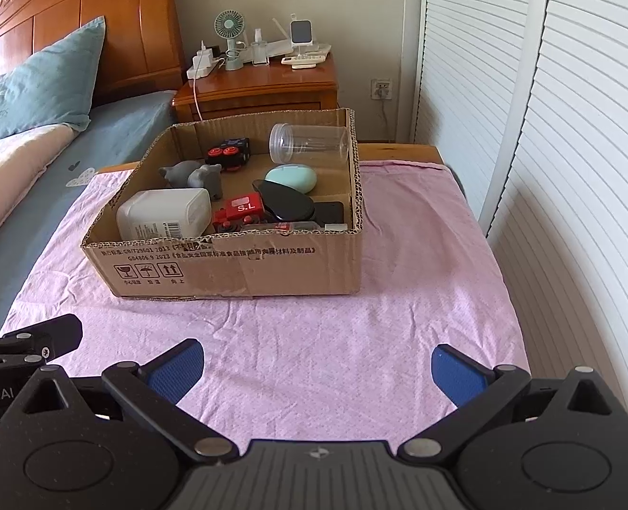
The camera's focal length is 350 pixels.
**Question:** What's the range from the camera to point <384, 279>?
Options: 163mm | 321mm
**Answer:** 321mm

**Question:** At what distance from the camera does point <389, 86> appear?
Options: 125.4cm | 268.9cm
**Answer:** 125.4cm

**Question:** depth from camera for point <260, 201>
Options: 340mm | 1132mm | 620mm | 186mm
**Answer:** 340mm

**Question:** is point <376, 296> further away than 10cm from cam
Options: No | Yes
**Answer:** Yes

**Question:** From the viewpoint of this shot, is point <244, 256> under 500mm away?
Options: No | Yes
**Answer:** Yes

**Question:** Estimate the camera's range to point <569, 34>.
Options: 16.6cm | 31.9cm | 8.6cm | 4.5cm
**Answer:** 31.9cm

